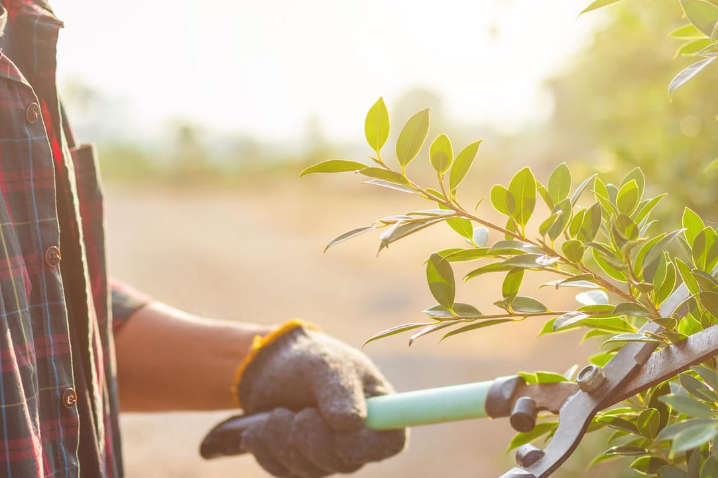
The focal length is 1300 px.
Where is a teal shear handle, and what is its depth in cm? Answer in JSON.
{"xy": [394, 413], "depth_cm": 97.0}
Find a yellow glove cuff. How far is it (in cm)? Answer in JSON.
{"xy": [259, 346], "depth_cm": 107.0}
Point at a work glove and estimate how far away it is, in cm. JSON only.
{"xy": [305, 406], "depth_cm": 105.3}
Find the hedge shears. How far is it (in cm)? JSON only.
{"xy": [573, 398], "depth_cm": 83.0}
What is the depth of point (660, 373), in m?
0.770
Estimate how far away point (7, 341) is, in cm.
80.6
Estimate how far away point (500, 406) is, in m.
0.887
